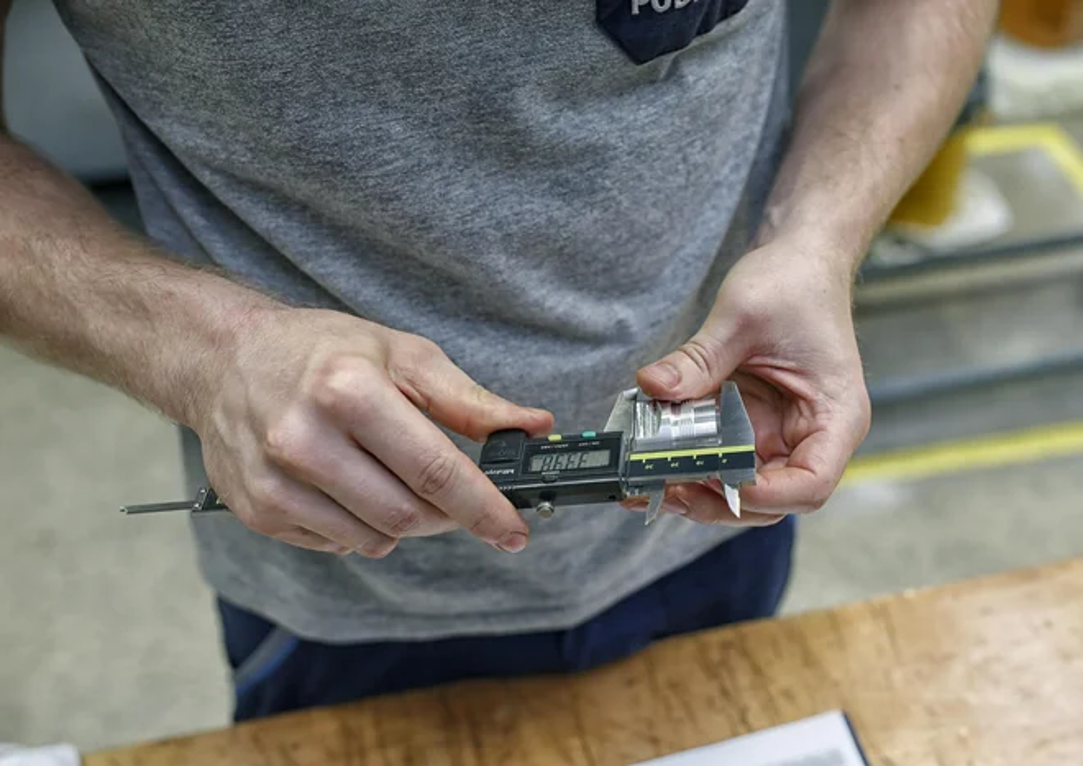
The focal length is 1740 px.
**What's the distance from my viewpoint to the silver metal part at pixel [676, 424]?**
I'd estimate 735 millimetres.

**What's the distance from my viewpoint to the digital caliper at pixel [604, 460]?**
I'd estimate 723 millimetres.

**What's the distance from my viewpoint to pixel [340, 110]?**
I'd estimate 742 millimetres.

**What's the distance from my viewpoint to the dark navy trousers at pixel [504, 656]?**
I'd estimate 934 millimetres.

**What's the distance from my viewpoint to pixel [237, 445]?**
I'd estimate 694 millimetres.

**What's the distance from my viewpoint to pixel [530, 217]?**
I'd estimate 782 millimetres.

